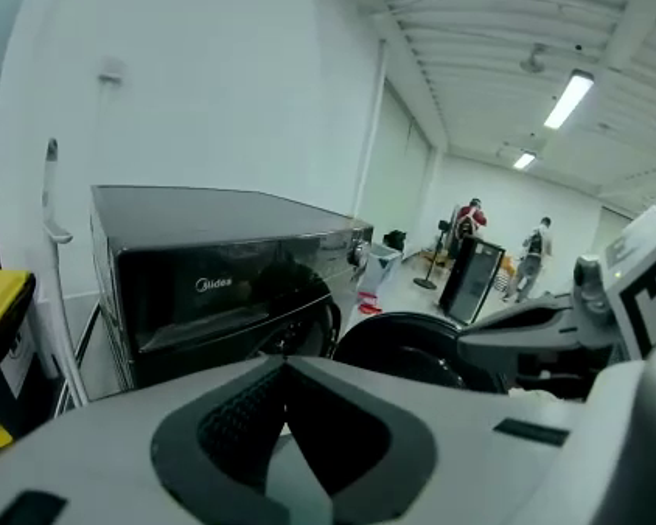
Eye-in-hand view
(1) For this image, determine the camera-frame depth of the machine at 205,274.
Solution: 23.8 centimetres.
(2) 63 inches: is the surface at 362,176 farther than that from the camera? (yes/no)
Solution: Yes.
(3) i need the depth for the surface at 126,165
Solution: 60.5 centimetres.
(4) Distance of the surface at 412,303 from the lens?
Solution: 327.1 centimetres.
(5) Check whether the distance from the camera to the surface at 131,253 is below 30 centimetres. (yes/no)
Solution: Yes.
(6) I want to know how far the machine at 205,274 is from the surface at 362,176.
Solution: 214.2 centimetres.
